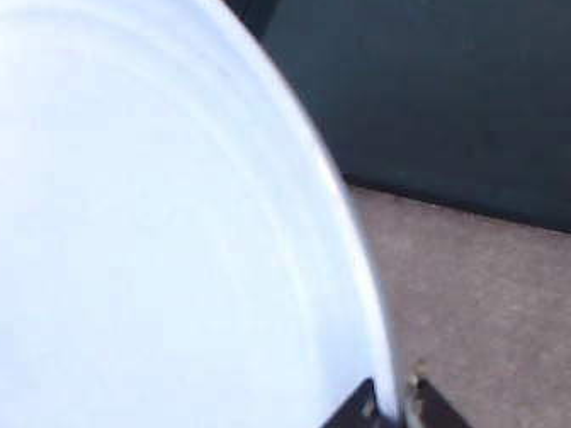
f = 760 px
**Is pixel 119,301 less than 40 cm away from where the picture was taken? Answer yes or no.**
Yes.

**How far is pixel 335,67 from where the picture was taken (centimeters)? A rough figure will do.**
~38 cm.

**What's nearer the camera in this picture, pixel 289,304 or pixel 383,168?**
Pixel 289,304.

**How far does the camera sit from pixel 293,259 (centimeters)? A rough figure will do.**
~15 cm.

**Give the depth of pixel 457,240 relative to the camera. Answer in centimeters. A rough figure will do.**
~33 cm.

